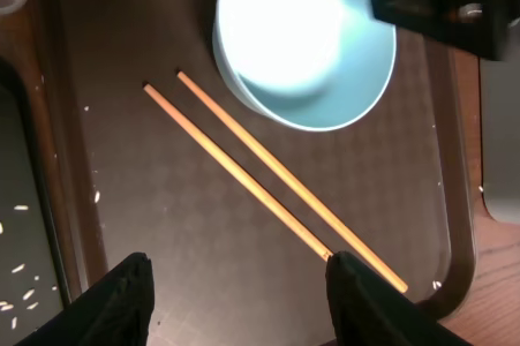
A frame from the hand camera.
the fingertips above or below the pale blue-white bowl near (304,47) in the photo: Below
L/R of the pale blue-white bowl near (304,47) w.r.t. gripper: Right
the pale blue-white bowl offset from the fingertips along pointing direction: 19 cm
